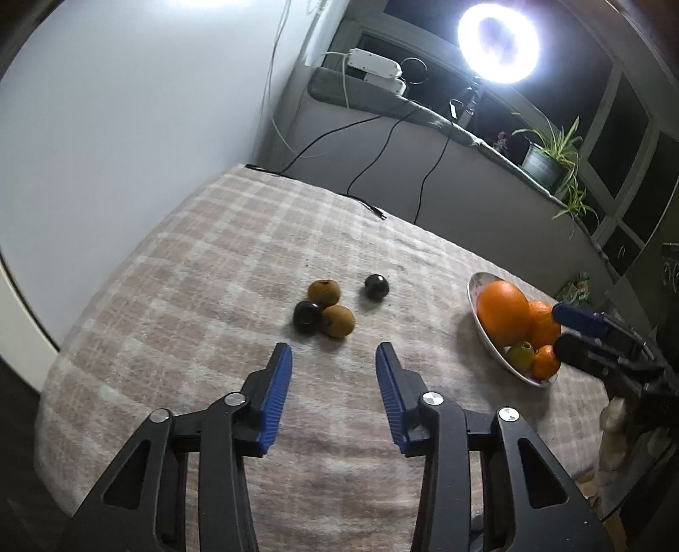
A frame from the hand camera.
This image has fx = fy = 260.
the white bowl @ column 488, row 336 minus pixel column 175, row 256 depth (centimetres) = 4.1
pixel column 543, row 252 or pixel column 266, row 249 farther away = pixel column 543, row 252
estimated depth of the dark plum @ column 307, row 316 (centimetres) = 18.9
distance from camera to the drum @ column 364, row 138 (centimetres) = not in frame
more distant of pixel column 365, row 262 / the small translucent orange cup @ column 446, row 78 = not found
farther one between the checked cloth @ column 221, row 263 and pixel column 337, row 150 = pixel column 337, row 150
